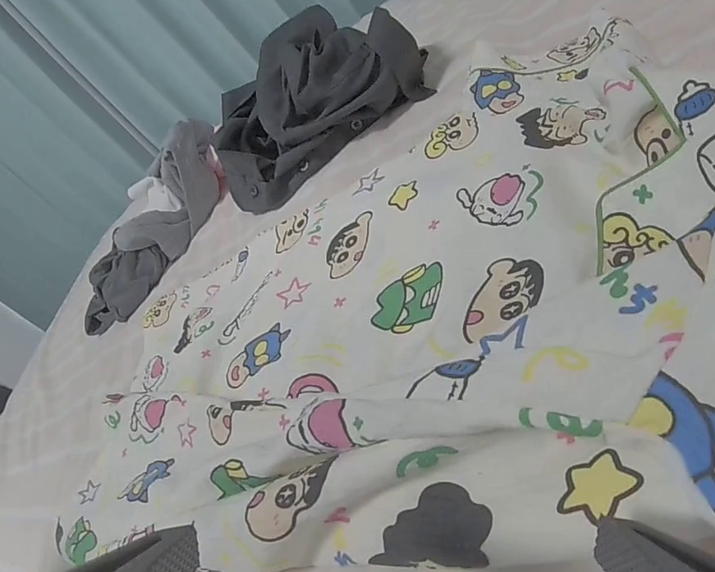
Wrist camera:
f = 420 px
Camera-to-pixel 65,272 range? Use a full sentence.
The camera sees pixel 65,272 at a depth of 205.6 cm.

Which one is closer to the lens, pixel 597,333 or pixel 93,150, in this image? Use a full sentence.
Of pixel 597,333 and pixel 93,150, the shallower in depth is pixel 597,333.

which one closer to camera, pixel 234,394 or pixel 76,66? Use a full sentence.
Pixel 234,394 and pixel 76,66 differ in depth, and the closer of them is pixel 234,394.

